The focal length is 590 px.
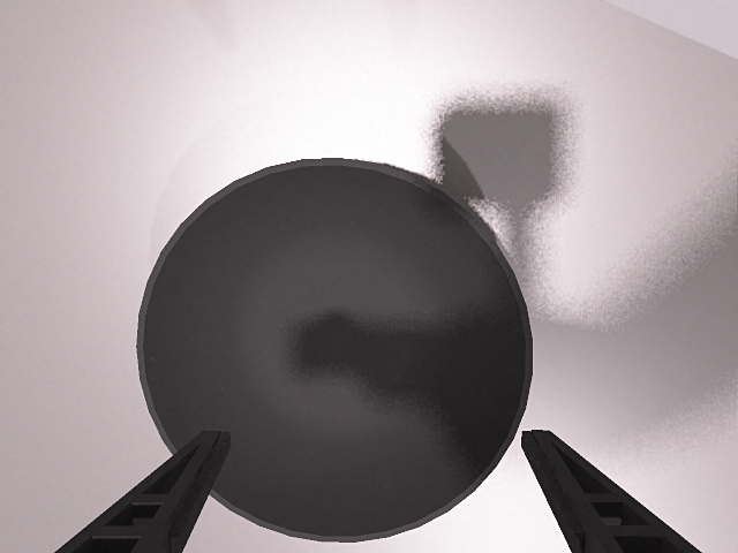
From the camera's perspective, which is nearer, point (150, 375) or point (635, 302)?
point (150, 375)

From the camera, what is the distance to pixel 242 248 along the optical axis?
0.908 ft

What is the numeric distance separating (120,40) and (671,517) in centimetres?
36.1

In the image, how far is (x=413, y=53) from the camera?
275 mm

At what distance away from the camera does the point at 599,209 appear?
280 mm

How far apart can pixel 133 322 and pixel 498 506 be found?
0.212 meters

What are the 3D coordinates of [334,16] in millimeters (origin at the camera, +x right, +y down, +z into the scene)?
(-16, -120, 275)

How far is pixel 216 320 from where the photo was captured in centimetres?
28.6

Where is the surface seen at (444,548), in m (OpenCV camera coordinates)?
(0.040, 0.144, 0.315)

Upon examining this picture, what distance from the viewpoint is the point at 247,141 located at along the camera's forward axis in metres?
0.287

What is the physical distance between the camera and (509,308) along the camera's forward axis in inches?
9.88

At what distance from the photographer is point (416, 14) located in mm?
272

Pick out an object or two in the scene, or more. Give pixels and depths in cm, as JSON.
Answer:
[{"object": "bowl", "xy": [337, 348], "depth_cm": 29.7}]

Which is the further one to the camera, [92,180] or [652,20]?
[92,180]

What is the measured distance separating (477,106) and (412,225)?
0.065m

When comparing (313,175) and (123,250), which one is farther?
(123,250)

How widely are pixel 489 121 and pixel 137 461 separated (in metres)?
0.252

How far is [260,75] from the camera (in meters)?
0.282
